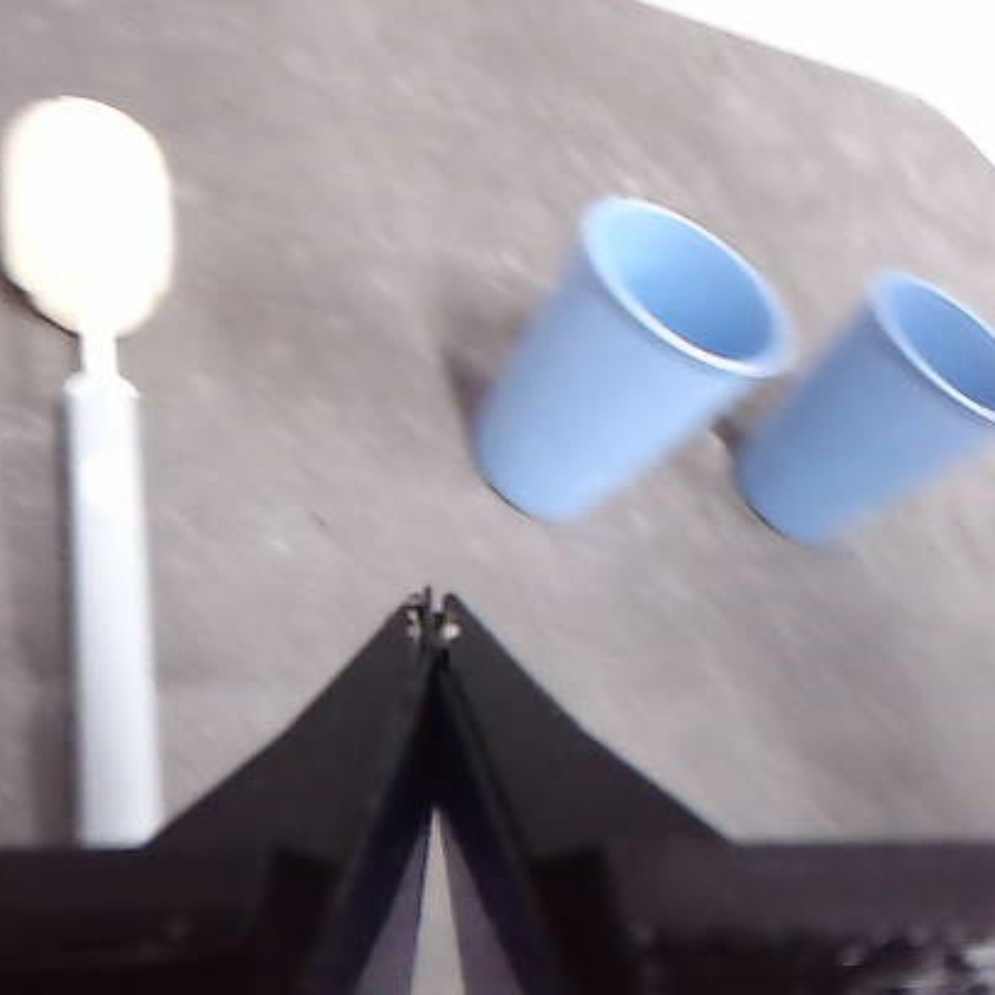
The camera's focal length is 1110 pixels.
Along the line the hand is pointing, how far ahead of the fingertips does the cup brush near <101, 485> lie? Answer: Around 7.5 inches.
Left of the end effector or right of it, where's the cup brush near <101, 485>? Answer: Left.
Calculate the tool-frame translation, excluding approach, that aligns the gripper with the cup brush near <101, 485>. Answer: Left: 3.8 inches, down: 2.5 inches.
